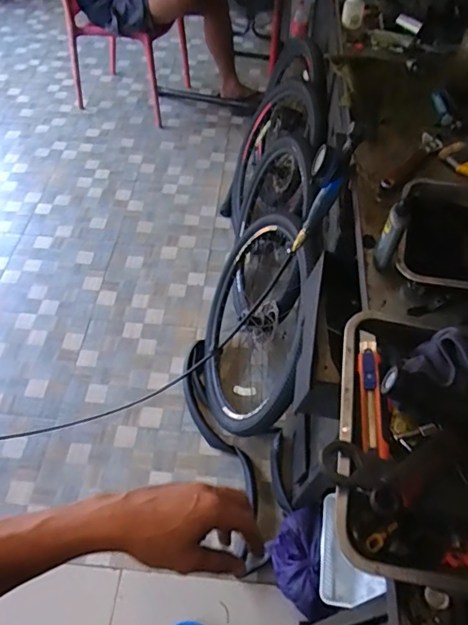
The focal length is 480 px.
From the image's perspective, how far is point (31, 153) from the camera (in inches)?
90.88

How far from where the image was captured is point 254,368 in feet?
5.332

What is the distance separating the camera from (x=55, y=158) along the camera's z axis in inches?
90.02

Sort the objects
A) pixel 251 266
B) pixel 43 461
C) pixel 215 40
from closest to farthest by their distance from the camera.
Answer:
pixel 43 461
pixel 251 266
pixel 215 40

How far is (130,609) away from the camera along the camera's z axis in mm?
1208

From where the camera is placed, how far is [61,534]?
0.393 m

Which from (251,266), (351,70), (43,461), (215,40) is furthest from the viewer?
(215,40)

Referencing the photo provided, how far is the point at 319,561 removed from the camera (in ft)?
3.762

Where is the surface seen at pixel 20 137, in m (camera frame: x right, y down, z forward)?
(-1.051, -0.859, 2.347)

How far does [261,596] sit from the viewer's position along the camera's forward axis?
122.5 cm

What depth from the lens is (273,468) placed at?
1.441 meters

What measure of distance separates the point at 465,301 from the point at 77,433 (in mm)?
1168

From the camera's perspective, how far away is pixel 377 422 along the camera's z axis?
1.725ft

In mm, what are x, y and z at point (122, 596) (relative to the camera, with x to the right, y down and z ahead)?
(-286, 728, 1226)

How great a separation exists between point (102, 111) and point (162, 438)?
1840 millimetres

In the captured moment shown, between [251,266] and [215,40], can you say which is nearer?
[251,266]

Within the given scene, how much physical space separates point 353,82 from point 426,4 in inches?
18.17

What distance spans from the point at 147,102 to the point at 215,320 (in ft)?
5.163

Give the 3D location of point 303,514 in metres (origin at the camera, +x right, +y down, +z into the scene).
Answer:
(0.180, 0.525, 1.244)

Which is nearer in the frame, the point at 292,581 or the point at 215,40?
the point at 292,581

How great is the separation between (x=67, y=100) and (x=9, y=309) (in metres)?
1.420

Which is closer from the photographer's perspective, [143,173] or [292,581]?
[292,581]

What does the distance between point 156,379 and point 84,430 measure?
279 mm
